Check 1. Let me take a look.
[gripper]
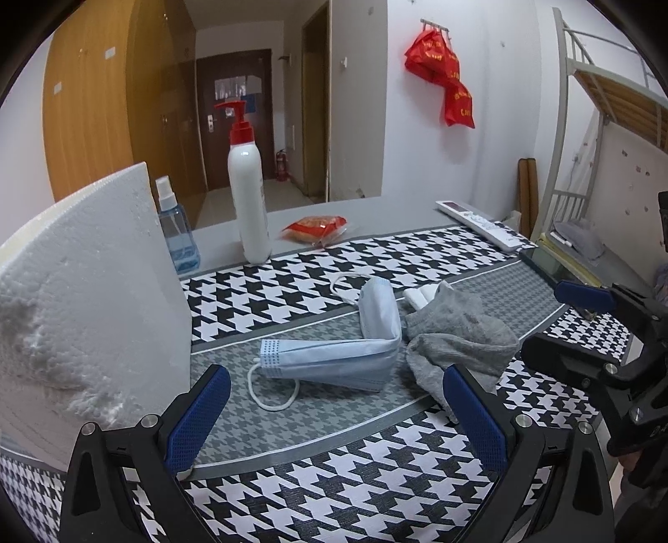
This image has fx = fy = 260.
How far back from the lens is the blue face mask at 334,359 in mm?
154 millimeters

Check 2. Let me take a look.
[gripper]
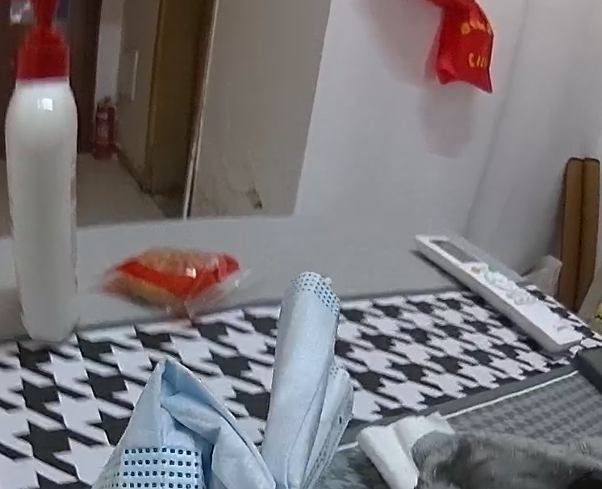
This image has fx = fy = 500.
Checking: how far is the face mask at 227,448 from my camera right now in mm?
102 millimeters

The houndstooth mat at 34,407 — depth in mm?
207 millimeters

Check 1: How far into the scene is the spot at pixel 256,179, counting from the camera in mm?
251 millimeters

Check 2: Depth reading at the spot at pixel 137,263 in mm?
322 millimeters

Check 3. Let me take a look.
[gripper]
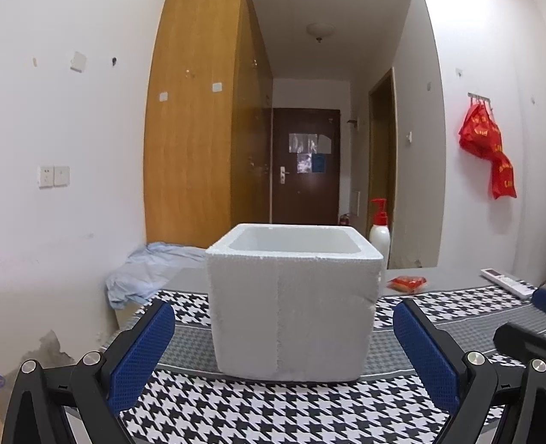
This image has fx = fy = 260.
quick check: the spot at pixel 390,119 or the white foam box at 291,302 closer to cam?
The white foam box at 291,302

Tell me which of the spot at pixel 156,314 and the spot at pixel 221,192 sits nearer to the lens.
The spot at pixel 156,314

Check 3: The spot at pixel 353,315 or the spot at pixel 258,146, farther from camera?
The spot at pixel 258,146

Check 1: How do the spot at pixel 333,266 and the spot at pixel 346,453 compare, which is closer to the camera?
The spot at pixel 346,453

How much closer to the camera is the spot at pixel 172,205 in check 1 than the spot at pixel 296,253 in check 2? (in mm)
178 millimeters

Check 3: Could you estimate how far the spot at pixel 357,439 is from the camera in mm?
180 millimeters

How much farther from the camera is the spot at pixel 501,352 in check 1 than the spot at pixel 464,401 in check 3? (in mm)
102 millimeters

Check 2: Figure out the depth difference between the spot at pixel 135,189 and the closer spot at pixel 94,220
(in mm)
521 millimeters

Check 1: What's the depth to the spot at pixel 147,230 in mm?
144 millimeters

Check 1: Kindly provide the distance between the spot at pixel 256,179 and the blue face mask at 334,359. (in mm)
208 millimeters

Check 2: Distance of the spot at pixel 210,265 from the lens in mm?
322 millimeters

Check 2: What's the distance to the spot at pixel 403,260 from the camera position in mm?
475 millimeters

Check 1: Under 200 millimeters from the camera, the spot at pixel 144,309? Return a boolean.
True

